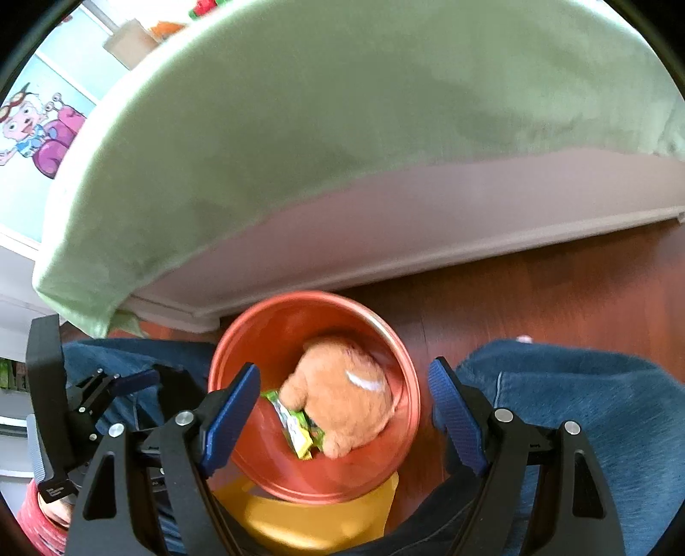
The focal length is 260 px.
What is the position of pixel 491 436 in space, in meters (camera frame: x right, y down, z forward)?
(0.046, 0.044, 0.065)

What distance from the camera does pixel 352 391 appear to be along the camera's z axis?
334 millimetres

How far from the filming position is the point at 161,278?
12.48 inches

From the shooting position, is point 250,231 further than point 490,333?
No

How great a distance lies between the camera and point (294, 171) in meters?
0.173

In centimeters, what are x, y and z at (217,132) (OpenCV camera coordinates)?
(-7.8, -10.0, 12.3)

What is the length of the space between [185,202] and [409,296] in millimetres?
422

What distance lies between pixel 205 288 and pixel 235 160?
0.297 metres

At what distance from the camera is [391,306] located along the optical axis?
1.662ft

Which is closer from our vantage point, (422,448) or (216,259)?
(216,259)

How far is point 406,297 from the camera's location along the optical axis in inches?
19.83

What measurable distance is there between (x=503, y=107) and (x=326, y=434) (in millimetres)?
404

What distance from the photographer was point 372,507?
0.298m

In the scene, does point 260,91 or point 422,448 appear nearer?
point 260,91

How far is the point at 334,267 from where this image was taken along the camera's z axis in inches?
15.65

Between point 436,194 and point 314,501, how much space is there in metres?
0.342

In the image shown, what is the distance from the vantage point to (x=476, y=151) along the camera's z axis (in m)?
0.163
